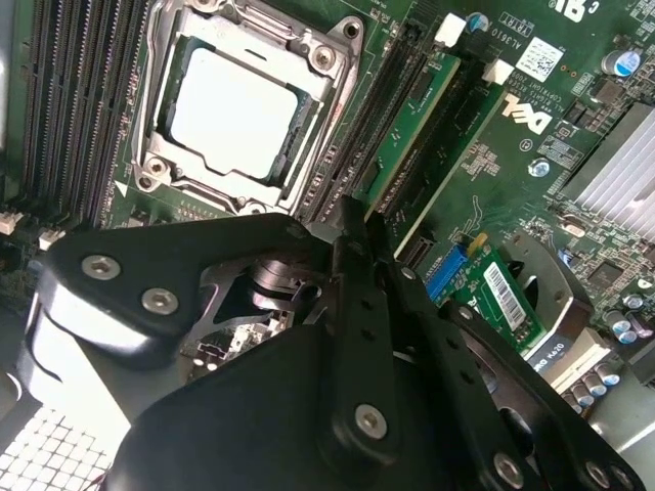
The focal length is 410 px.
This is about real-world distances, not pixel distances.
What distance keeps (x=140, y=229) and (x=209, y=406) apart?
43 mm

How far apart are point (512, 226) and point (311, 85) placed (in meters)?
0.107

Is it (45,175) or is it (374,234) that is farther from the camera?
(45,175)

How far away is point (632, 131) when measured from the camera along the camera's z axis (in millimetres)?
148

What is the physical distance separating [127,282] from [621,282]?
21.2cm

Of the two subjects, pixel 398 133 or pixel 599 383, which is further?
pixel 599 383

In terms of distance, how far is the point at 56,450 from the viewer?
0.187m

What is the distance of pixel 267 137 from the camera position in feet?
0.533

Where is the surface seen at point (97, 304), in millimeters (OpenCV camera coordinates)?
(-38, 10, 67)

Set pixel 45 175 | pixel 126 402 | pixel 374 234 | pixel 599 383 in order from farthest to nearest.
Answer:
1. pixel 599 383
2. pixel 45 175
3. pixel 374 234
4. pixel 126 402

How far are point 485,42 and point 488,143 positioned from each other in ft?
0.125

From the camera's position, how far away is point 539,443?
91 millimetres

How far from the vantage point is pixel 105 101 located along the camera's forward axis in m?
0.164

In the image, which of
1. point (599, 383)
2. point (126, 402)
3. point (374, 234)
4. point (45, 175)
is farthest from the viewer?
point (599, 383)

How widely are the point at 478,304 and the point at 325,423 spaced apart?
0.356 feet

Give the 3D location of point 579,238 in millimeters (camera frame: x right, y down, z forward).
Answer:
(115, -2, 181)

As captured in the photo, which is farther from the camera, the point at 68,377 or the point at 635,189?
the point at 635,189

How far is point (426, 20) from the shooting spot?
144mm

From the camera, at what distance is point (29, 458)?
180 mm

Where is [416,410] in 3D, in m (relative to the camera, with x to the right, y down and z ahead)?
(0.018, 0.034, 0.081)

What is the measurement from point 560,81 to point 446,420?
0.449ft

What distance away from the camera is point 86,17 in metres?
0.150

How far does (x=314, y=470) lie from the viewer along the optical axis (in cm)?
6.1
